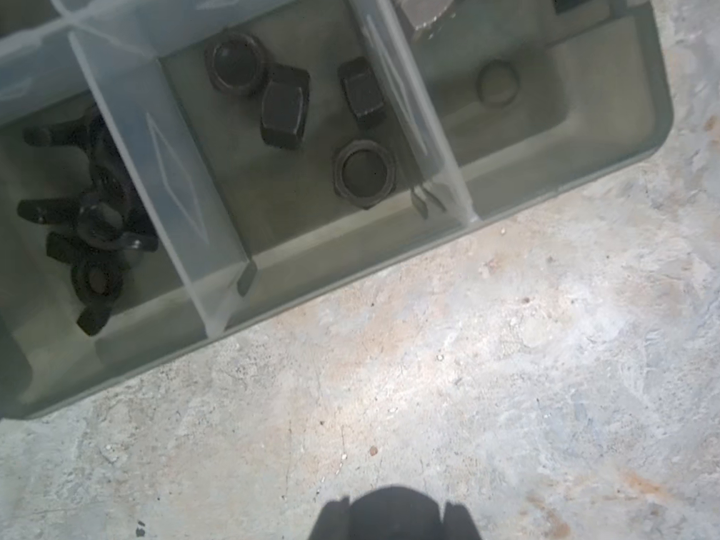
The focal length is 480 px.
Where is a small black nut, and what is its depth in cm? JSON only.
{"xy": [236, 56], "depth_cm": 14.7}
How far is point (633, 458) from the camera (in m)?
0.212
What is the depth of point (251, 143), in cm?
16.4
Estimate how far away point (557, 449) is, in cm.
20.7
